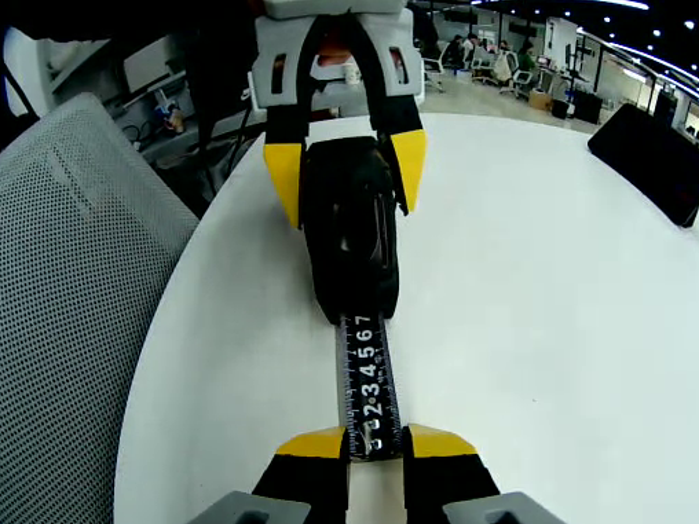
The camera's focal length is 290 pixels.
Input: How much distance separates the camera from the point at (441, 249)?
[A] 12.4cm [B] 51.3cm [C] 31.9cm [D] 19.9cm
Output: [D]
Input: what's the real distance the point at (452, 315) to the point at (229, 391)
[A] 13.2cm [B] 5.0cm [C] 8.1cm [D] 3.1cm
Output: [A]
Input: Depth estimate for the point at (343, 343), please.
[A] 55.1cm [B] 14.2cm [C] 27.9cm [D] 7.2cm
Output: [B]
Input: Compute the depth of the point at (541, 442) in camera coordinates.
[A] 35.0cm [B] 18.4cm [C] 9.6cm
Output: [C]
